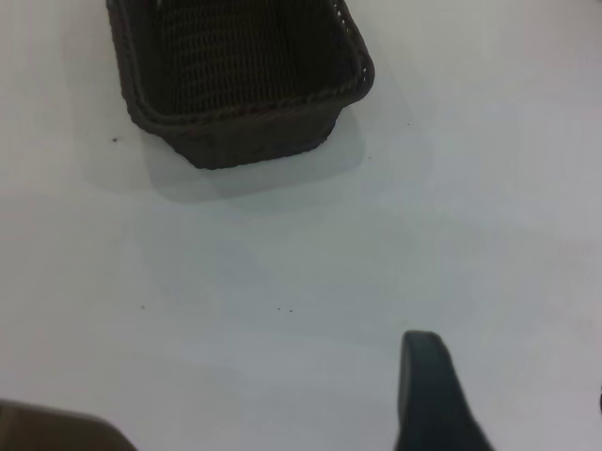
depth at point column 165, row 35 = 0.600 m
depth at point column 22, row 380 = 0.420 m
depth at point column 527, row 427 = 0.423 m
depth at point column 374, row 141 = 0.554 m
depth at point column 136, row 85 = 0.437 m
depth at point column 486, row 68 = 0.615 m
